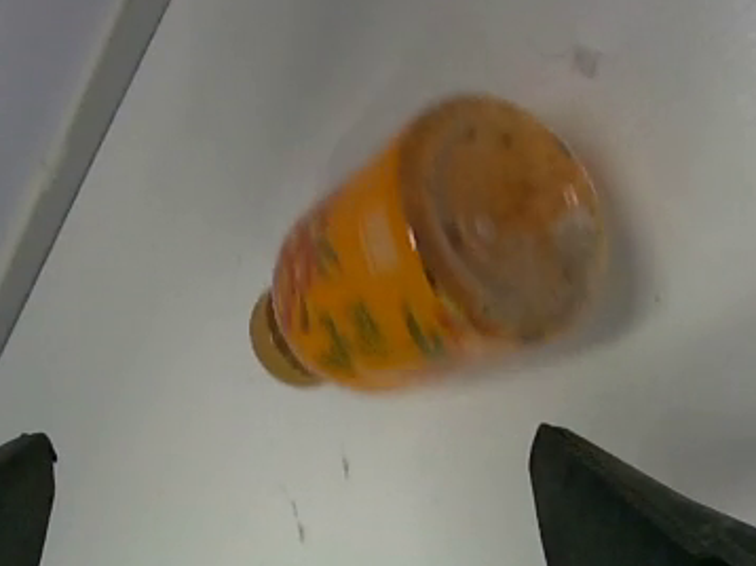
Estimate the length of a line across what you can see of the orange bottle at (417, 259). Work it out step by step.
Actual size ≈ 5.6 cm
Opposite edges: (348, 180), (498, 352)
Size in the image = √((498 - 348)² + (352 - 180)²) = 228 px
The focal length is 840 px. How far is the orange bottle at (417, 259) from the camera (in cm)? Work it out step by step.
Distance = focal length × actual size / size in the image = 840 × 5.6 / 228 = 20.6 cm
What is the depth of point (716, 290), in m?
0.22
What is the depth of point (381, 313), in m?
0.20
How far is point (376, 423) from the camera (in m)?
0.31
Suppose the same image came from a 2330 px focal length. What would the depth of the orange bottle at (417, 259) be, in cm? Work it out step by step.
Distance = focal length × actual size / size in the image = 2330 × 5.6 / 228 = 57.2 cm
